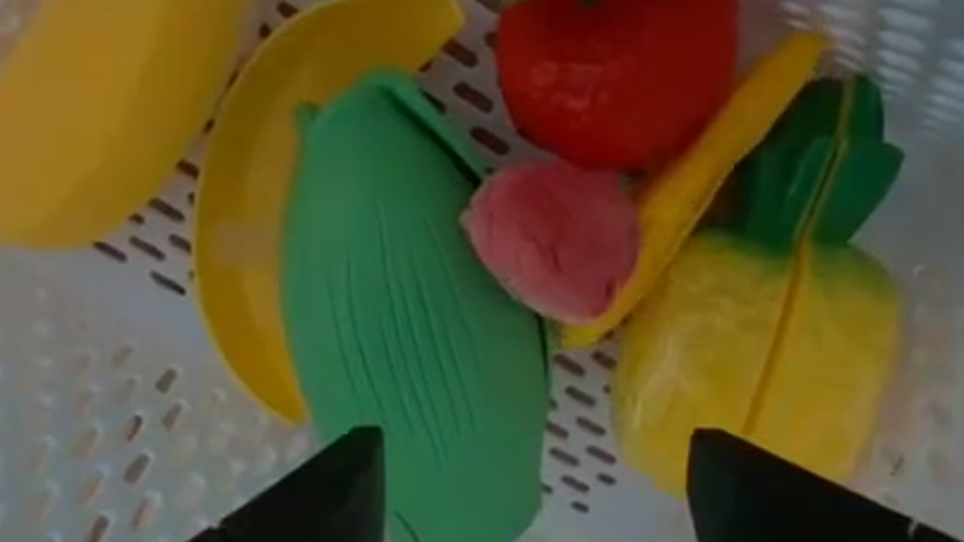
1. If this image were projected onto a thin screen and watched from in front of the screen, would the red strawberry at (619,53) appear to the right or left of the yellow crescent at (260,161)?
right
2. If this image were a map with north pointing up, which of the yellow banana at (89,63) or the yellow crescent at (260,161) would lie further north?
the yellow banana
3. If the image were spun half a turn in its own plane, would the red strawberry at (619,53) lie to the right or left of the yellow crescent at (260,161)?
left
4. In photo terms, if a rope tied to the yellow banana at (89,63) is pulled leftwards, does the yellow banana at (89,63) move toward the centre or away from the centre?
away from the centre
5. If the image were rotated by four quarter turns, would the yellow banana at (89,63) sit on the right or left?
left
